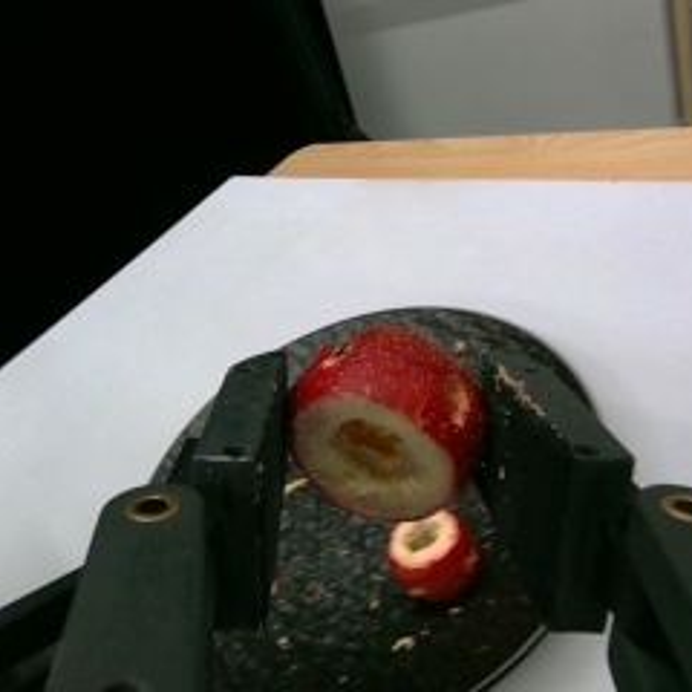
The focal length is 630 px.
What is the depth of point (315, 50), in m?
1.028
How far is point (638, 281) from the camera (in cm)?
30.4
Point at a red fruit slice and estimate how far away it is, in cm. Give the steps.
Location: (384, 396)
Endpoints: (386, 327), (386, 517)
Size in pixels = 517 − 327 = 190 px
Physical size ≈ 2.9 cm
Depth = focal length × physical size / size in pixels = 630 × 2.9 / 190 = 9.6 cm
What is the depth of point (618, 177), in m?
0.384
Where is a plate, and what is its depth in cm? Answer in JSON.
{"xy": [350, 638], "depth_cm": 21.8}
